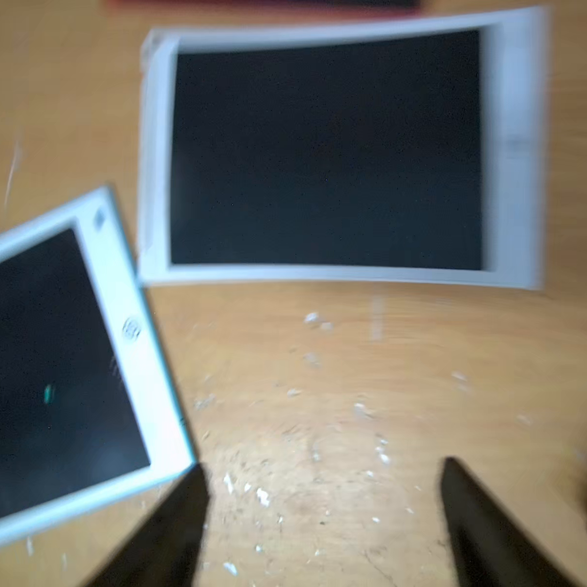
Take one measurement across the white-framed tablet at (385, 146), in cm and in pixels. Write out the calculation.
Real span ~ 26.3 cm
Edges: (140, 143), (544, 148)
Span in the image = sqrt((544 - 140)**2 + (148 - 143)**2) = 404 px
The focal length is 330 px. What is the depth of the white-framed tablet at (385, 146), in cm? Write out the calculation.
Depth = focal length * real span / span in the image = 330 * 26.3 / 404 = 21.5 cm
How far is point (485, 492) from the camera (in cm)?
8.0
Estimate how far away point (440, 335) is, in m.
0.205
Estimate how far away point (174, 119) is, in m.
0.226
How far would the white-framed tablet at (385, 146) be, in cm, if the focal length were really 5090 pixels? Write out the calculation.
Depth = focal length * real span / span in the image = 5090 * 26.3 / 404 = 331.4 cm
